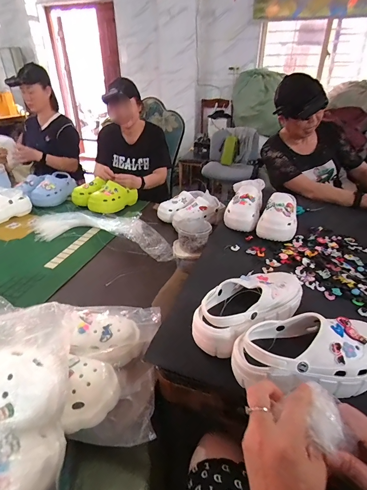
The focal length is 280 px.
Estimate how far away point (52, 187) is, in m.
1.318
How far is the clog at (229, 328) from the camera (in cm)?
55.4
